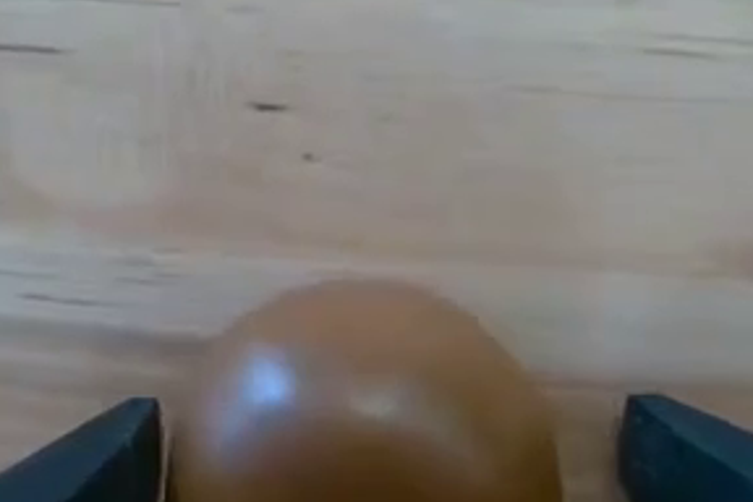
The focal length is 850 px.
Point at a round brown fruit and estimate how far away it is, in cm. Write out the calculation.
Location: (362, 495)
Opposite edges: (166, 487), (560, 487)
Size in the image = 560 - 166 = 394 px
True size ≈ 4.3 cm
Depth = focal length × true size / size in the image = 850 × 4.3 / 394 = 9.3 cm
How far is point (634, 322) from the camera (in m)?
0.10
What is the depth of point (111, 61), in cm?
11.4
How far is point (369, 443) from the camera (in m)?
0.09
